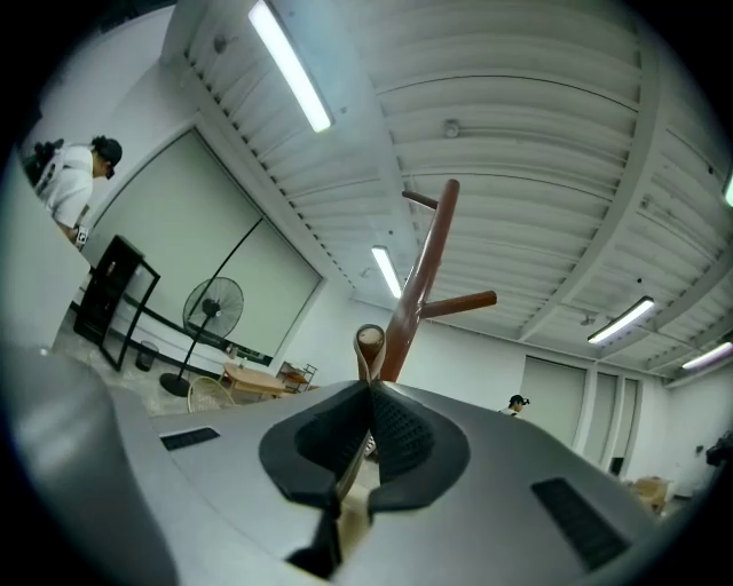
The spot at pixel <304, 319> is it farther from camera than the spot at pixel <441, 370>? yep
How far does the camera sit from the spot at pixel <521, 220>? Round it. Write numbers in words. one hundred sixty-six centimetres
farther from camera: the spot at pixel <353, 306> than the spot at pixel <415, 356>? yep
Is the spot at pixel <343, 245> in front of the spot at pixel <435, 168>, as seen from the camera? nope
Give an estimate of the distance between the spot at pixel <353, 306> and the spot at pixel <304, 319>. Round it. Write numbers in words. one hundred eighty-three centimetres
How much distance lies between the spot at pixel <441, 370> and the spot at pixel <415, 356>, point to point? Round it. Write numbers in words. seventy-six centimetres
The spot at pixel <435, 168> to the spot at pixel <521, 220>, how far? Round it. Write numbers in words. one hundred twenty-six centimetres
